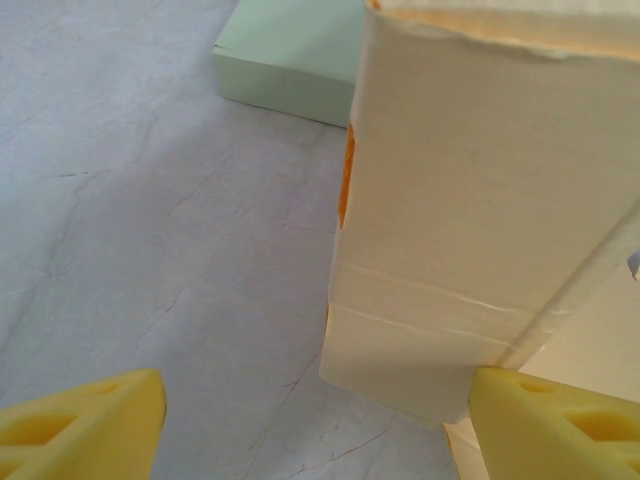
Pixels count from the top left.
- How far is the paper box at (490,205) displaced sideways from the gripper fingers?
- 2.8 cm to the right, approximately.
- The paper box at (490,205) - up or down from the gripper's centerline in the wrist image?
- The answer is up.
